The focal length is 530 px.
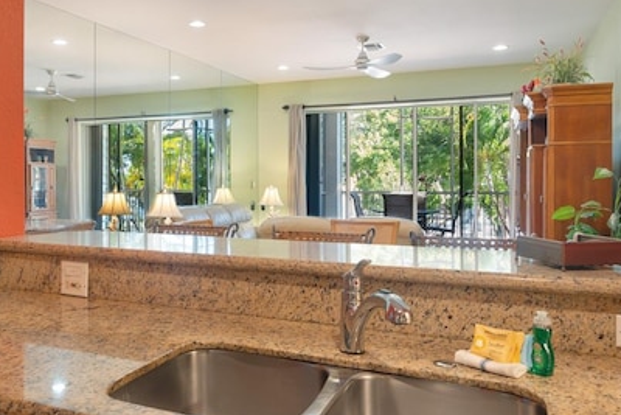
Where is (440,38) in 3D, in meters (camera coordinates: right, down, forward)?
(1.24, -1.65, 5.30)

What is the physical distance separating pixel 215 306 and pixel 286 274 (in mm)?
251

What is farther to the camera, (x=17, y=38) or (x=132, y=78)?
(x=132, y=78)

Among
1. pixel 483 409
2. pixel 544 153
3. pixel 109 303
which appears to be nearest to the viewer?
pixel 483 409

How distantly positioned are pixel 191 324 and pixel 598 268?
103 centimetres

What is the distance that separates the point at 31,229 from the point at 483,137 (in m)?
5.75

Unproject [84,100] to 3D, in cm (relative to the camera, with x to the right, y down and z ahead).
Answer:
(-201, -95, 451)

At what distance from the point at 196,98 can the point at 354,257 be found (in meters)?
5.30

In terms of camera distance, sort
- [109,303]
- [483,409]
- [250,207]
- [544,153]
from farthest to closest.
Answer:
[250,207], [544,153], [109,303], [483,409]

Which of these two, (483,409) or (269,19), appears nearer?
(483,409)

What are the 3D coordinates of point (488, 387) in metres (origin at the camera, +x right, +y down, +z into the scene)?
(0.34, 0.35, 1.13)

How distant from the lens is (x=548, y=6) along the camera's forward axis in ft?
14.5

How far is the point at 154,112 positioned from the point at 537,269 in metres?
4.88

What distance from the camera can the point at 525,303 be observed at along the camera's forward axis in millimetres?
1317

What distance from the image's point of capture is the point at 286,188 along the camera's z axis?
774 centimetres

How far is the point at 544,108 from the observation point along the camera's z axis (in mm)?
4356

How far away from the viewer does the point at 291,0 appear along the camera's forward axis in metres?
4.03

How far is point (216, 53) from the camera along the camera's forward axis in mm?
5792

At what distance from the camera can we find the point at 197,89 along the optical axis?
21.1 feet

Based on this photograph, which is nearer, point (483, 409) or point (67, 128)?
point (483, 409)

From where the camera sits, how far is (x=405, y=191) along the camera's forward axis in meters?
7.53

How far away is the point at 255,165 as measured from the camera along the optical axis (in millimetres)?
7841

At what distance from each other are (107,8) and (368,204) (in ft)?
15.5
